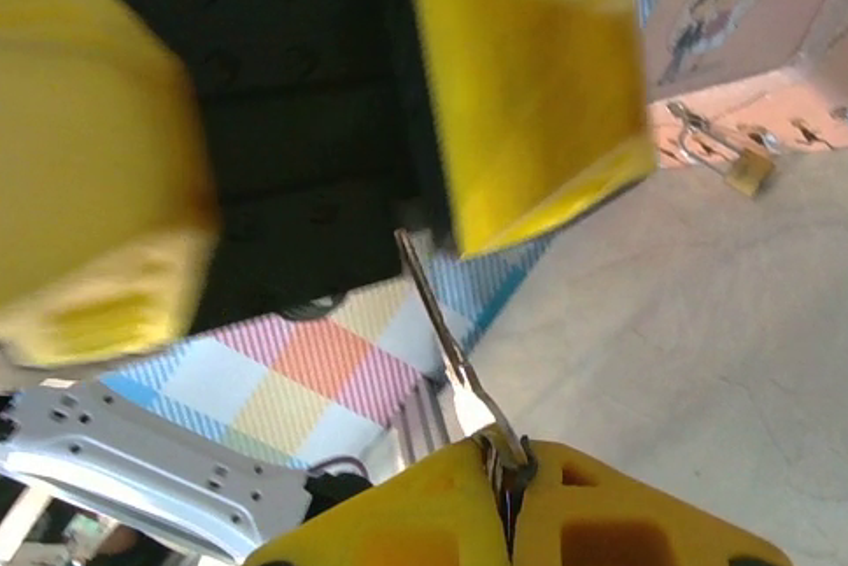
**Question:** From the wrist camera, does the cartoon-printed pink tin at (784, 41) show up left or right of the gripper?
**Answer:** right

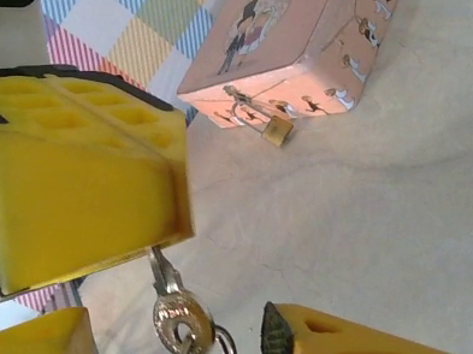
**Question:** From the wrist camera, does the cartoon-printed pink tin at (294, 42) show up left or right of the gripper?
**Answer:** right

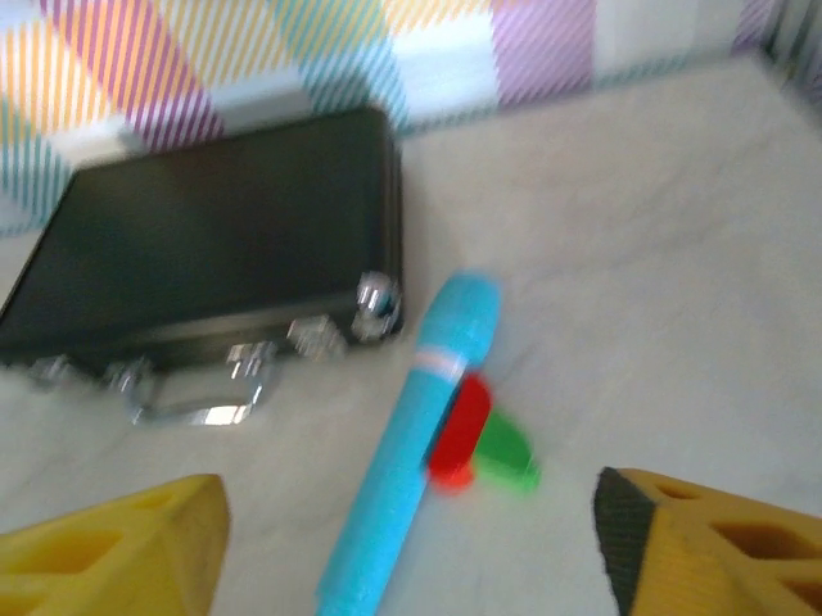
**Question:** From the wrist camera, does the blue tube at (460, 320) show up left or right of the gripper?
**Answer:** right

